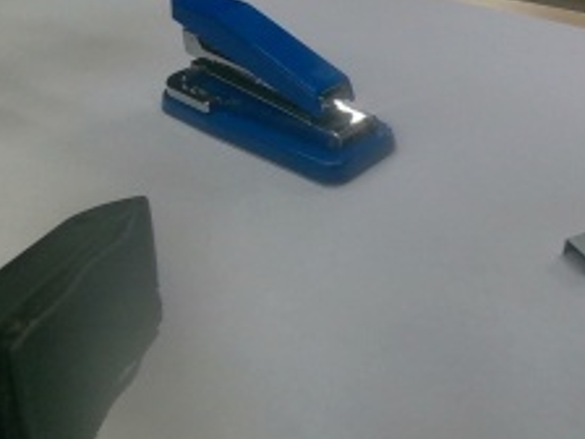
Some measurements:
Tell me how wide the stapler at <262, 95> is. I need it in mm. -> Roughly 57mm.
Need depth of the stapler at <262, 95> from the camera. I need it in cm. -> Approximately 27.7cm.
